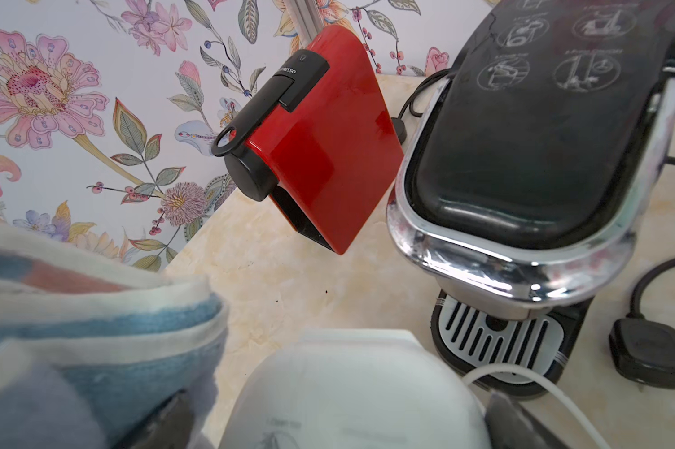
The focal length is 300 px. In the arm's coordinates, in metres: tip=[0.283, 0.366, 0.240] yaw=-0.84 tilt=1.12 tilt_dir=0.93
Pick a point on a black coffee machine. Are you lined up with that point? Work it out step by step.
Black coffee machine: pixel (537, 148)
Where the gripper would land, going straight down: (339, 412)
Gap right in the picture ~ 0.083 m
Gap up in the picture ~ 0.082 m
Picture right, in the arm's axes = (cos(yaw), sin(yaw)) = (cos(-0.84), sin(-0.84)) = (0.667, -0.745)
Picture up, in the arm's axes = (-sin(yaw), cos(yaw)) = (0.745, 0.667)
Move = gap right * picture right + gap up * picture up = 0.083 * (0.667, -0.745) + 0.082 * (0.745, 0.667) = (0.116, -0.007) m
Goal = tip + move = (0.283, 0.366) + (0.116, -0.007) = (0.399, 0.359) m
Distance to move = sqrt(0.116**2 + (-0.007)**2) = 0.116 m
Lined up (within 0.02 m)? 0.116 >= 0.02, so no
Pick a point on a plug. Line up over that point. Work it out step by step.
Plug: pixel (648, 348)
Where the gripper would land, going straight down: (339, 412)
Gap right in the picture ~ 0.169 m
Gap up in the picture ~ 0.058 m
Picture right, in the arm's axes = (cos(yaw), sin(yaw)) = (cos(-0.84), sin(-0.84)) = (0.667, -0.745)
Picture up, in the arm's axes = (-sin(yaw), cos(yaw)) = (0.745, 0.667)
Move = gap right * picture right + gap up * picture up = 0.169 * (0.667, -0.745) + 0.058 * (0.745, 0.667) = (0.156, -0.087) m
Goal = tip + move = (0.283, 0.366) + (0.156, -0.087) = (0.439, 0.279) m
Distance to move = sqrt(0.156**2 + (-0.087)**2) = 0.179 m
Lined up already (within 0.02 m)? 0.179 >= 0.02, so no
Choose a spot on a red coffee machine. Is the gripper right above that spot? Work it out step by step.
Red coffee machine: pixel (310, 150)
Where the gripper would land, going straight down: (339, 412)
Gap right in the picture ~ -0.075 m
Gap up in the picture ~ 0.259 m
Picture right, in the arm's axes = (cos(yaw), sin(yaw)) = (cos(-0.84), sin(-0.84)) = (0.667, -0.745)
Picture up, in the arm's axes = (-sin(yaw), cos(yaw)) = (0.745, 0.667)
Move = gap right * picture right + gap up * picture up = -0.075 * (0.667, -0.745) + 0.259 * (0.745, 0.667) = (0.143, 0.229) m
Goal = tip + move = (0.283, 0.366) + (0.143, 0.229) = (0.426, 0.595) m
Distance to move = sqrt(0.143**2 + 0.229**2) = 0.270 m
Lined up (within 0.02 m)? 0.270 >= 0.02, so no
